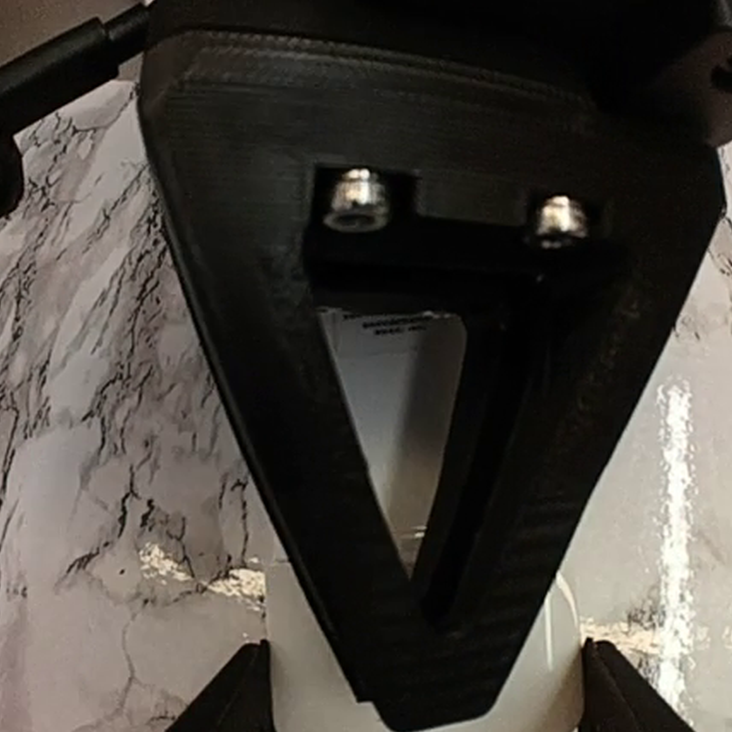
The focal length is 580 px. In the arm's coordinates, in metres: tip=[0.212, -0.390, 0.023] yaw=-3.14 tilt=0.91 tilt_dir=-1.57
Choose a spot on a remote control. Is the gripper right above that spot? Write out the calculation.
Remote control: at (312, 714)
Spot straight below the gripper: (427, 674)
Offset right in the image ~ -0.020 m
Offset up in the image ~ -0.007 m
Image right, in the arm's axes = (cos(yaw), sin(yaw)) = (cos(-3.14), sin(-3.14)) = (-1.000, -0.002)
Image up, in the arm's axes = (-sin(yaw), cos(yaw)) = (0.002, -1.000)
Move = offset right * image right + offset up * image up = -0.020 * (-1.000, -0.002) + (-0.007) * (0.002, -1.000) = (0.020, 0.007) m
New position = tip + move = (0.212, -0.390) + (0.020, 0.007) = (0.232, -0.383) m
Length of the move = sqrt(0.020**2 + 0.007**2) = 0.021 m
Lined up (within 0.02 m)? 0.021 >= 0.02, so no
